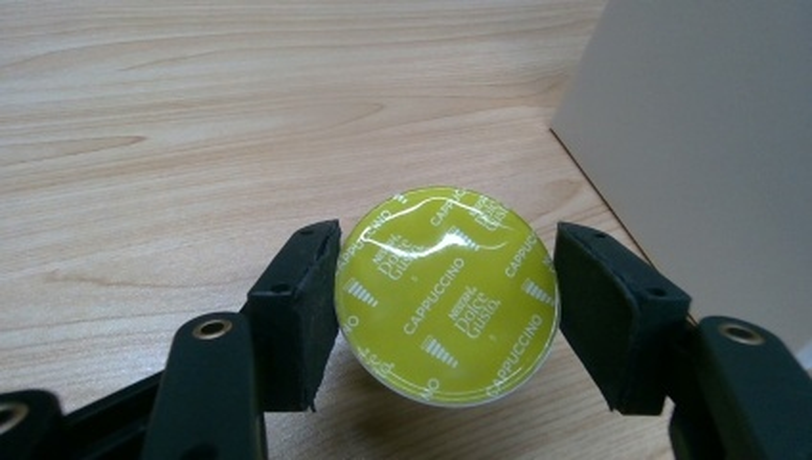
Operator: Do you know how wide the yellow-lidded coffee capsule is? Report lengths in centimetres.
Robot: Roughly 4.4 cm
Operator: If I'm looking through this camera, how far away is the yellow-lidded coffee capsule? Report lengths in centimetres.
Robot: Roughly 8.2 cm
